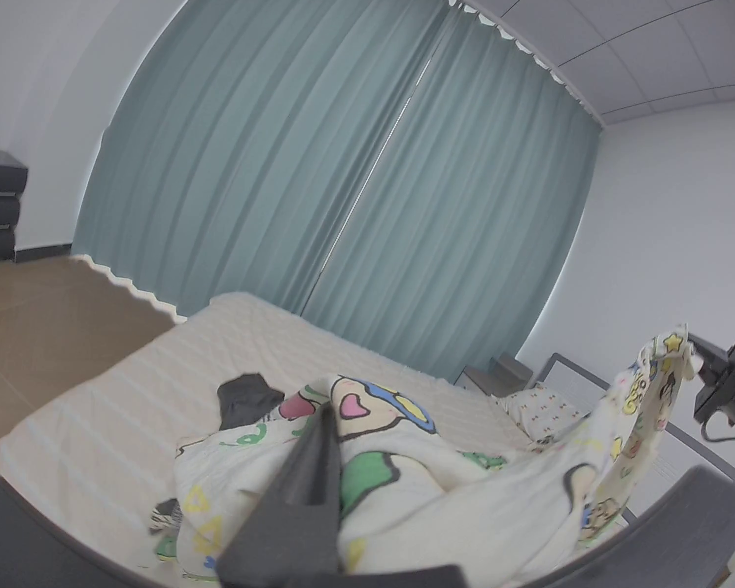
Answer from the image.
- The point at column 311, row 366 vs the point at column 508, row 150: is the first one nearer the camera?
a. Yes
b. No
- a
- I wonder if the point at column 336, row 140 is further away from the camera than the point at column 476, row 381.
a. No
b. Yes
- a
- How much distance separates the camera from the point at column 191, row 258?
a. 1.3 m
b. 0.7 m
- a
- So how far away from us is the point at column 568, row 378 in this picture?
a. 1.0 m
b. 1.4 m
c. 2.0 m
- b
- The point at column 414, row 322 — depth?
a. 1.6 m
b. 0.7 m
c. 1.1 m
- a
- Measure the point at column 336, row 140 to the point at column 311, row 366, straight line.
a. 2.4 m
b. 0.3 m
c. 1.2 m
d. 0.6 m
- c
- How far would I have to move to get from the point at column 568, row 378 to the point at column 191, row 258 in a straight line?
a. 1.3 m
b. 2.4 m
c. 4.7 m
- b
